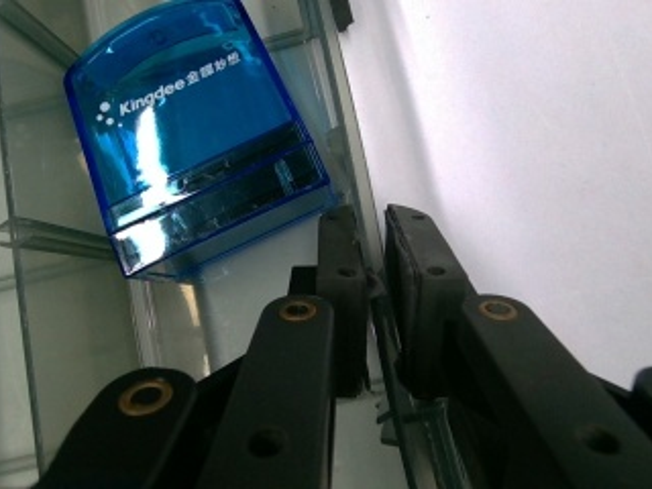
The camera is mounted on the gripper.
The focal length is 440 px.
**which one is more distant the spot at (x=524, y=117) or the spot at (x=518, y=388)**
the spot at (x=524, y=117)

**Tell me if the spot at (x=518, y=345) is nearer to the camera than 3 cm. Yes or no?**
no

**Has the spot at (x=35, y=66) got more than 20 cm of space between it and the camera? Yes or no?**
no

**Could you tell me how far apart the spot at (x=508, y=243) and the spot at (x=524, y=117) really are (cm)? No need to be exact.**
3 cm

